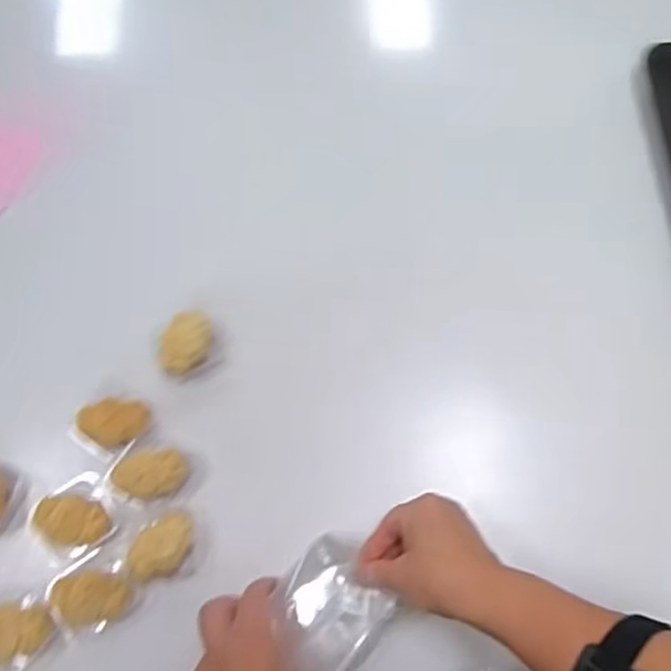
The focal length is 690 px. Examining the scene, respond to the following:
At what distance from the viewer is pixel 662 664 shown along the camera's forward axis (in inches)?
13.41

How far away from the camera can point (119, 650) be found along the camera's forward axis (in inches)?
21.64

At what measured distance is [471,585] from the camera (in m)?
0.43

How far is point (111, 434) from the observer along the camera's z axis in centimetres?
56.1

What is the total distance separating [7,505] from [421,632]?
0.33 metres

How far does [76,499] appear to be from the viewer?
0.56m

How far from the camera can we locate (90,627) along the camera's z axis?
1.775 feet

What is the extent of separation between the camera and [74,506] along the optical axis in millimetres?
558

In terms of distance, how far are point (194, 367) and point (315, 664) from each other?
0.25m

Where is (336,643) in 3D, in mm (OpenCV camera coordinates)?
(7, 222, 518)

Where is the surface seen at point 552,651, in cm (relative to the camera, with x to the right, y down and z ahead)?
(12.9, 18.4, 39.5)

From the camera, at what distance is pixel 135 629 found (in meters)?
0.55

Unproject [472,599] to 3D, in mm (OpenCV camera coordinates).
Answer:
(89, 163, 428)

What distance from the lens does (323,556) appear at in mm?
524
